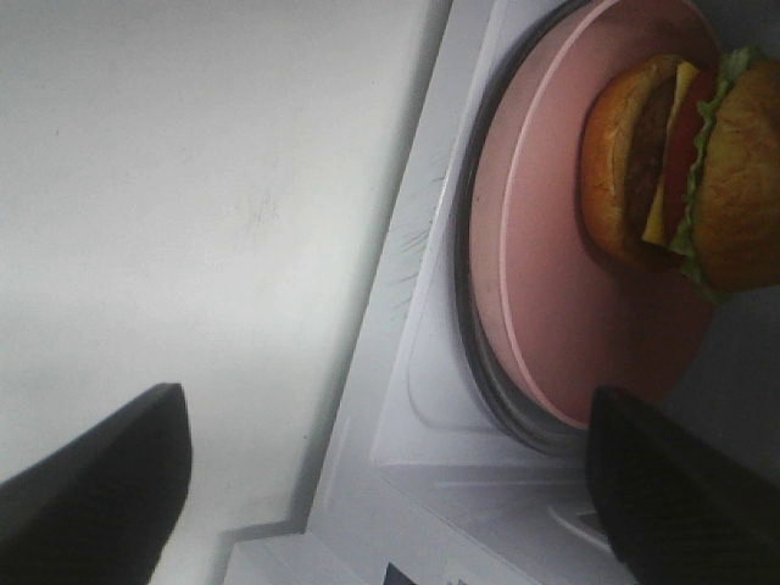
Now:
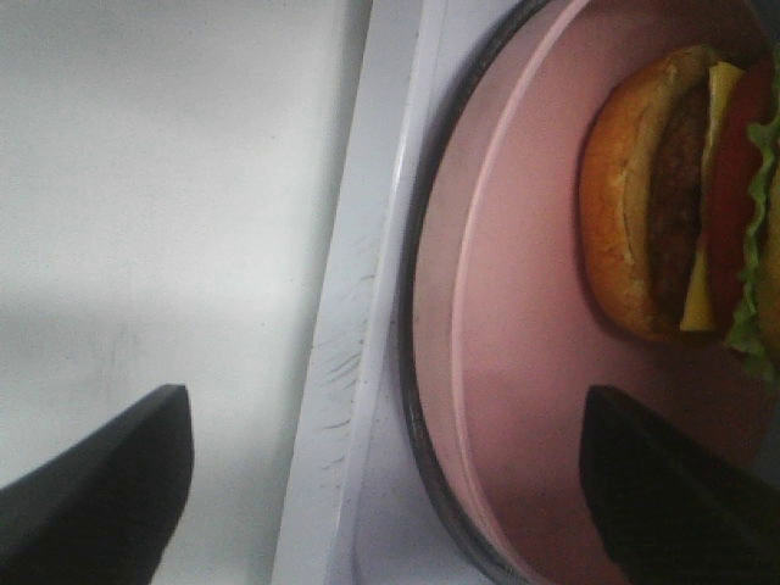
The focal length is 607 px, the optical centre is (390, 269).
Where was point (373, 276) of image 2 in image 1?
[443, 176]
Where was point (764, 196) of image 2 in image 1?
[703, 146]
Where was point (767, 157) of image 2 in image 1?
[707, 122]
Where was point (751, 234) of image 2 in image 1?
[692, 170]
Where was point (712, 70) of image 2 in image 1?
[679, 66]
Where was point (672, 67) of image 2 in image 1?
[654, 65]
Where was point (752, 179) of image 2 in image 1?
[697, 136]
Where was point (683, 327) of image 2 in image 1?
[643, 237]
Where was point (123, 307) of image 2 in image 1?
[270, 182]
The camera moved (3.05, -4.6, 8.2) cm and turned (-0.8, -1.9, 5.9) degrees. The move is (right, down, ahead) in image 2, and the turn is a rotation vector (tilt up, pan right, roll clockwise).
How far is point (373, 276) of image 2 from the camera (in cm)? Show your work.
Match in image 1: (443, 176)
Lens distortion: small
Corrected for the turn = (443, 176) rotated by (0.8, 1.9, -5.9) degrees = (453, 161)
Parallax in y = 161 - 276 = -115 px
Pixels from centre = 161 - 269 = -108 px
Depth = (focal length * move down - pixels from centre * move ahead) / parallax = (607 * (-4.6) - (-108) * 8.2) / (-115) = (-2792.2 - (-885.6)) / (-115) = -1906.6 / (-115) = 16.6 cm
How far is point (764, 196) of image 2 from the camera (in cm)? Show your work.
Match in image 1: (703, 146)
Lens distortion: small
Corrected for the turn = (703, 146) rotated by (0.8, 1.9, -5.9) degrees = (715, 102)
Parallax in y = 102 - 196 = -94 px
Pixels from centre = 102 - 269 = -167 px
Depth = (focal length * move down - pixels from centre * move ahead) / parallax = (607 * (-4.6) - (-167) * 8.2) / (-94) = (-2792.2 - (-1369.4)) / (-94) = -1422.8 / (-94) = 15.1 cm
